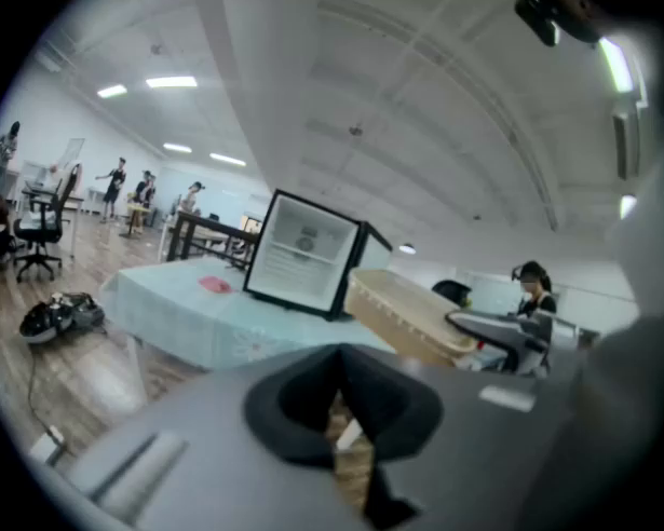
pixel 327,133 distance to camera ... 2115 millimeters
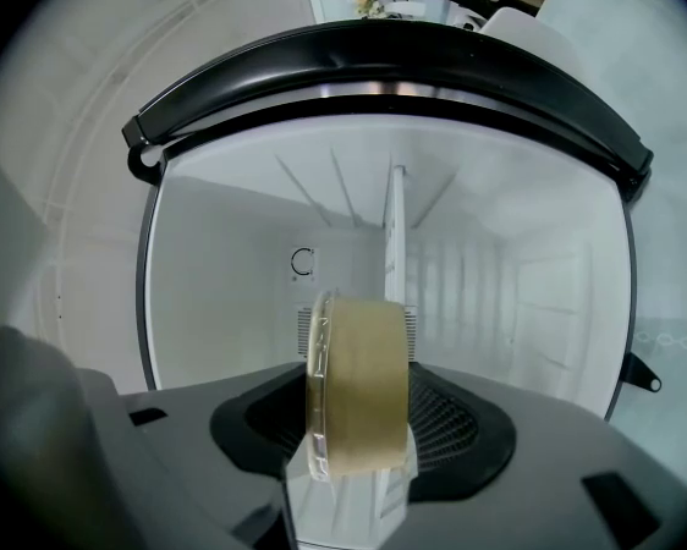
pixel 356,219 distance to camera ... 237 millimeters
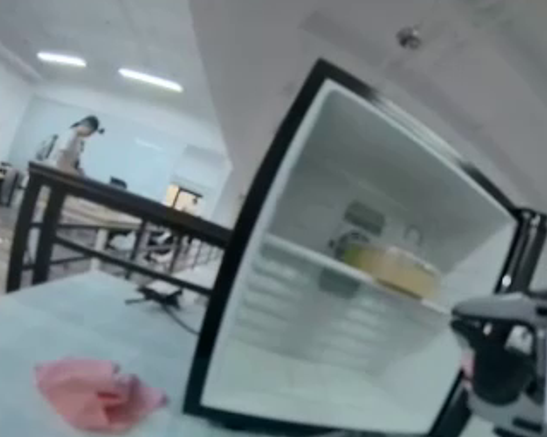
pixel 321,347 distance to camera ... 474 millimeters
